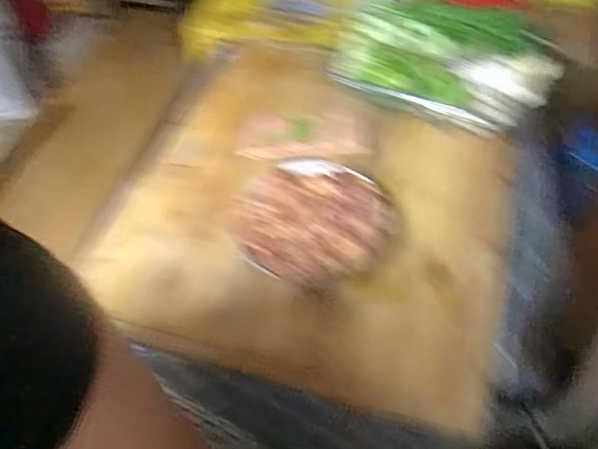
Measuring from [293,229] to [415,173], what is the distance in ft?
0.645

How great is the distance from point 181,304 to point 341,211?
0.671 ft

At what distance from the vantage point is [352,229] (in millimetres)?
583

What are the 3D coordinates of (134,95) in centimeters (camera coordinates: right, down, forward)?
(-65.9, -51.9, 215.8)

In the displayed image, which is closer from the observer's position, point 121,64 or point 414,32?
point 414,32

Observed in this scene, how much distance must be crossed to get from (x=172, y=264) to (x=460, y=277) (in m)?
0.331

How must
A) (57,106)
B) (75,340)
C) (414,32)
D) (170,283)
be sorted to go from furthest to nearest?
(57,106), (414,32), (75,340), (170,283)

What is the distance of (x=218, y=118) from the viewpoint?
31.31 inches

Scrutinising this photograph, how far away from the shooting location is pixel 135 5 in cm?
216.4

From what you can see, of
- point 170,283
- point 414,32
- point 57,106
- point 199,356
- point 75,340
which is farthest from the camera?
point 57,106

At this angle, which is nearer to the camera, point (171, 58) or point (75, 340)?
point (75, 340)

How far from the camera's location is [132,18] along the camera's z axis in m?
2.168

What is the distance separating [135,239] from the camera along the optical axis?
0.669m

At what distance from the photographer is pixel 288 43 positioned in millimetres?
929

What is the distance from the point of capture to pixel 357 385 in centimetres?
51.5

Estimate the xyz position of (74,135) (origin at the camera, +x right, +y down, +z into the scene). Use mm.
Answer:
(-880, -348, 2123)

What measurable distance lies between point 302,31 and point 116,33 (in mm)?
1454

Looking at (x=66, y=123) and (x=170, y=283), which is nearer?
(x=170, y=283)

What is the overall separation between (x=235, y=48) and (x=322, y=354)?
1.977 feet

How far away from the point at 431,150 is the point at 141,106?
1718 mm

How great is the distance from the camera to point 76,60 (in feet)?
6.855

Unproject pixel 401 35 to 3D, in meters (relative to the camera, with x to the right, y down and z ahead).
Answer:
(0.154, -0.283, 0.794)

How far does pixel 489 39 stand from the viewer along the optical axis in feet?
2.480
